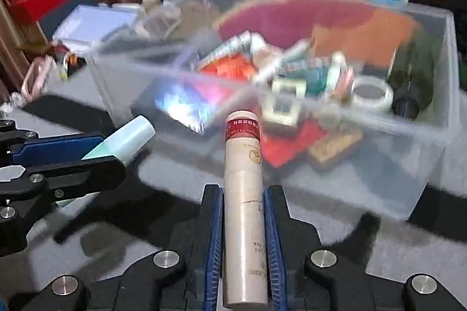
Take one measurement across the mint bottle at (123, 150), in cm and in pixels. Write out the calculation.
True size ≈ 1.9 cm
Edges: (111, 134), (132, 161)
Size in the image = √((132 - 111)² + (161 - 134)²) = 34 px
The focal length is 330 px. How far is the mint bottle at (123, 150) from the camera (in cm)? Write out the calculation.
Depth = focal length · true size / size in the image = 330 · 1.9 / 34 = 18.4 cm
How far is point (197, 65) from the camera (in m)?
0.31
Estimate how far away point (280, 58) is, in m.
0.28
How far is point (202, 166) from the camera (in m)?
0.23
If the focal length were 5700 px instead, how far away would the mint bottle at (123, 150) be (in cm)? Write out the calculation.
Depth = focal length · true size / size in the image = 5700 · 1.9 / 34 = 318.5 cm
